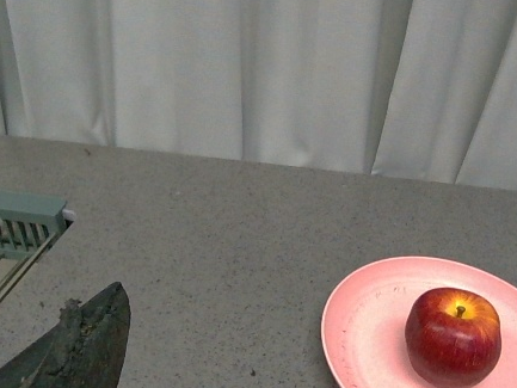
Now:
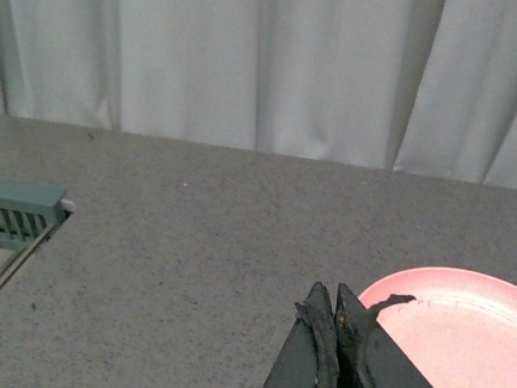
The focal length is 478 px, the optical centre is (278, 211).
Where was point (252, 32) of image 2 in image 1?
[236, 51]
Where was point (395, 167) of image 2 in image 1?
[373, 171]
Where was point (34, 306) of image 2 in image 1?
[42, 304]
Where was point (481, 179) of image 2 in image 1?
[453, 179]
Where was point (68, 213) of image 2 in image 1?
[69, 222]
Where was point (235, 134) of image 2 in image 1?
[223, 145]
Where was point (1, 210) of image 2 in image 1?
[6, 222]
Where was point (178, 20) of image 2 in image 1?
[167, 42]
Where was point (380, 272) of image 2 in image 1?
[359, 264]
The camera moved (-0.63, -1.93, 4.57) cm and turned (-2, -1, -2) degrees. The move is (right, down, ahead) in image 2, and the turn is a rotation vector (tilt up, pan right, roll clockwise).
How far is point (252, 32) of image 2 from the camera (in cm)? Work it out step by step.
Same point in image 1: (236, 51)
Lens distortion: small
With the camera's turn undone = (236, 51) rotated by (2, 1, 2) degrees = (250, 31)
Shift in x = 250 - 252 = -2 px, too small to triangulate
Depth ~ 59.6 cm
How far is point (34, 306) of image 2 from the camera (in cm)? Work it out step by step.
Same point in image 1: (42, 304)
Lens distortion: small
With the camera's turn undone = (42, 304) rotated by (2, 1, 2) degrees = (51, 278)
Shift in y = 278 - 306 = -28 px
Pixels from centre = 278 - 211 = 67 px
Depth = (focal length * move down - pixels from centre * move ahead) / shift = (478 * (-1.93) - 67 * 4.57) / (-28) = (-922.54 - 306.19) / (-28) = -1228.73 / (-28) = 43.9 cm
